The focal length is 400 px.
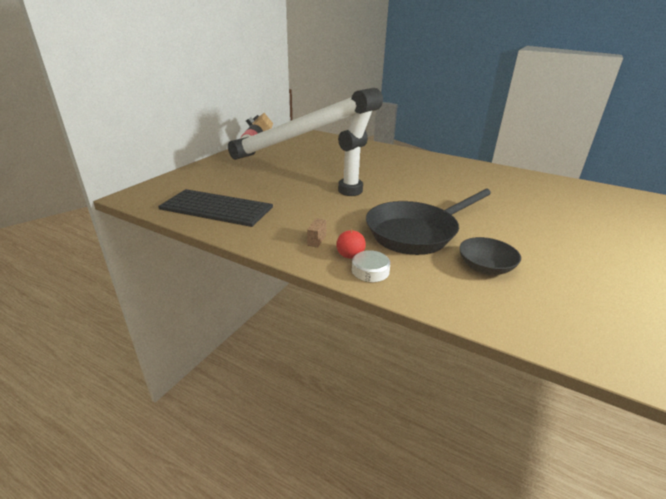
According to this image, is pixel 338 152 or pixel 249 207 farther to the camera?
pixel 338 152

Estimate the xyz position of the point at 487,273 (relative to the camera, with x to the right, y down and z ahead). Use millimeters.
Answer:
(343, 53, 896)

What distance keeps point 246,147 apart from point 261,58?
0.612 m

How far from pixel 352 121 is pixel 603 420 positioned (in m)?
1.588

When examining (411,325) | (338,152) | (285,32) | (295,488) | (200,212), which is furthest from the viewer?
(285,32)

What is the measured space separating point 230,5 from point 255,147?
0.599 meters

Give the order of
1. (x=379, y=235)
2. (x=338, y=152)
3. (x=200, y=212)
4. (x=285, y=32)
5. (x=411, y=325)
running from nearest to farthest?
(x=411, y=325) → (x=379, y=235) → (x=200, y=212) → (x=338, y=152) → (x=285, y=32)

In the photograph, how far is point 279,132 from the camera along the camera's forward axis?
122.1cm

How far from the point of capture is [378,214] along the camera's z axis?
1.117 m

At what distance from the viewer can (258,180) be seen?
53.80 inches

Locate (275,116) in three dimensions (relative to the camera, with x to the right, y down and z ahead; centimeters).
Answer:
(-26.5, -61.3, 185.1)

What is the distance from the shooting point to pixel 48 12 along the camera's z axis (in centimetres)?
97.8

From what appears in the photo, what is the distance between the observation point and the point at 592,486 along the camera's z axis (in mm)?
1436

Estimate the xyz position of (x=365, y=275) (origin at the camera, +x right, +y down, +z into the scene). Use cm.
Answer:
(7.2, 5.7, 88.0)

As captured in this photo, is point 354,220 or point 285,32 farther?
point 285,32

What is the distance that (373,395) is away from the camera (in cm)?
174.4

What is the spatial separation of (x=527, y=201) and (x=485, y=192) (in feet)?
0.701

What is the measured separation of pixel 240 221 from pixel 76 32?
0.638 m

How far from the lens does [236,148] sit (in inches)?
49.85

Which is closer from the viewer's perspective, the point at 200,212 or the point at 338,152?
the point at 200,212

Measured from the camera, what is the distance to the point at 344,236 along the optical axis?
0.942m

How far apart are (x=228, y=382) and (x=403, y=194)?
1139 millimetres

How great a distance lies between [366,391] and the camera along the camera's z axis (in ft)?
5.778
